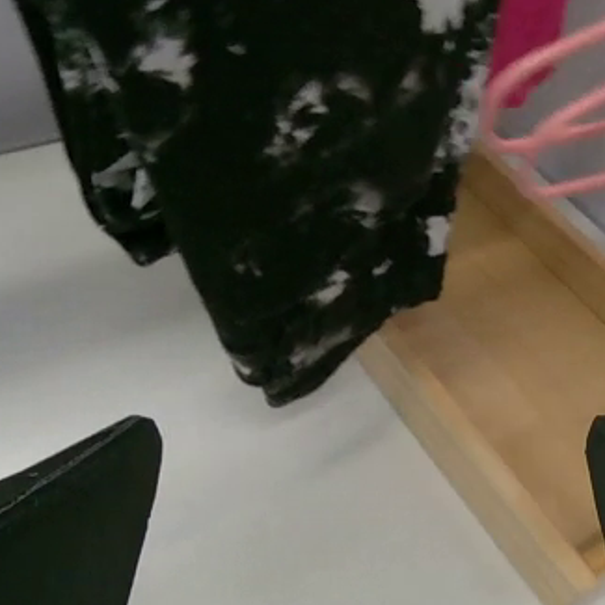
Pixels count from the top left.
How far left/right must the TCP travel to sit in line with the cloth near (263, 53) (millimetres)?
45 mm to the left.
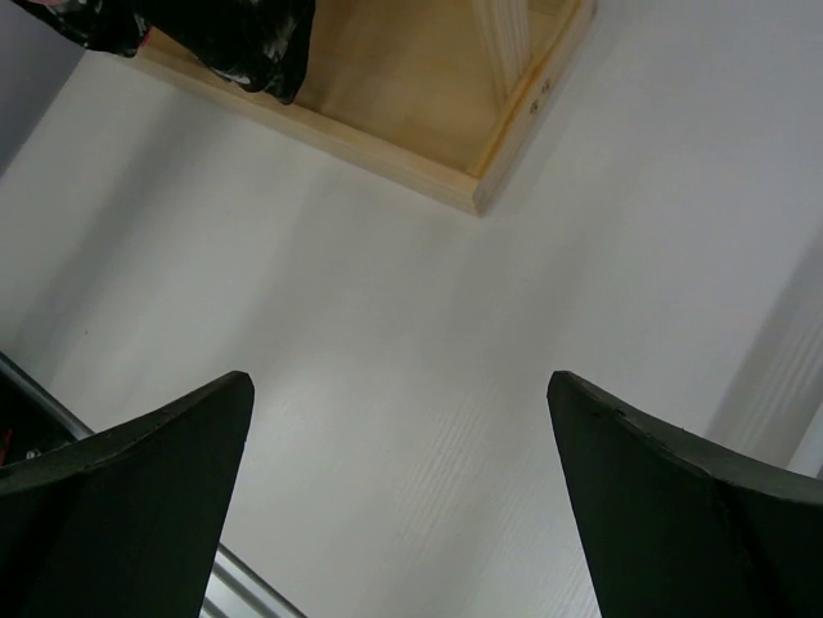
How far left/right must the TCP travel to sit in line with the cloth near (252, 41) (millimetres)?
127 mm to the left.
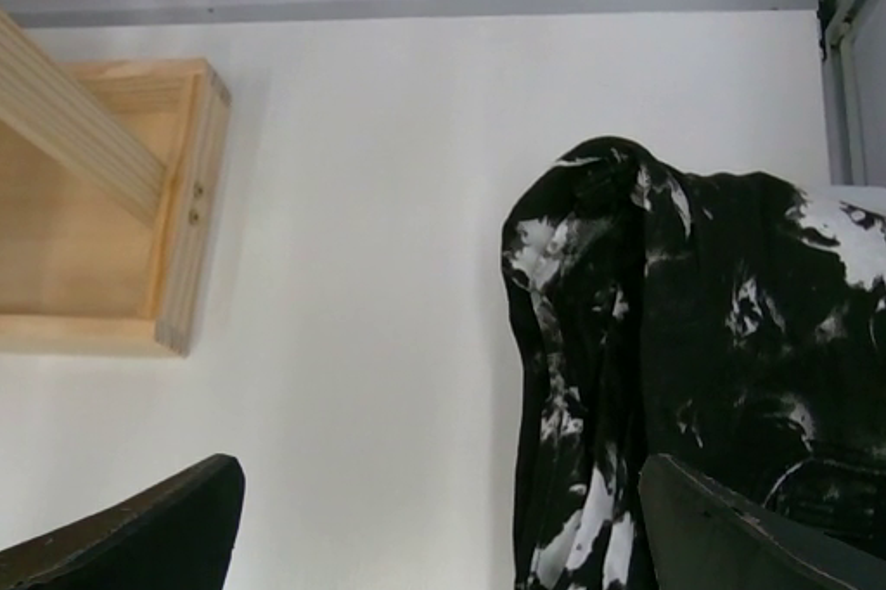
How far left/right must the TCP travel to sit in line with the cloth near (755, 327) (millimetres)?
156 mm to the right.
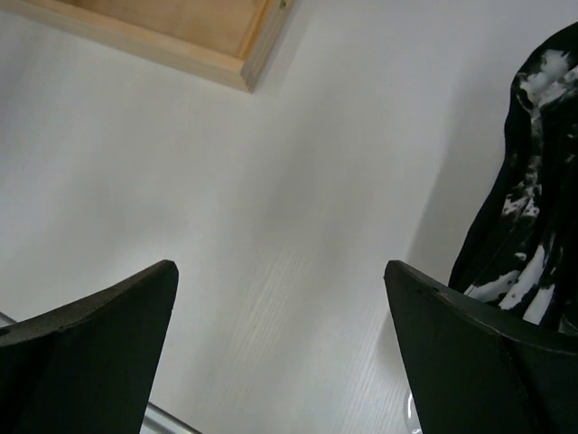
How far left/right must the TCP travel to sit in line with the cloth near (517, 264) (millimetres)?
162 mm to the right.
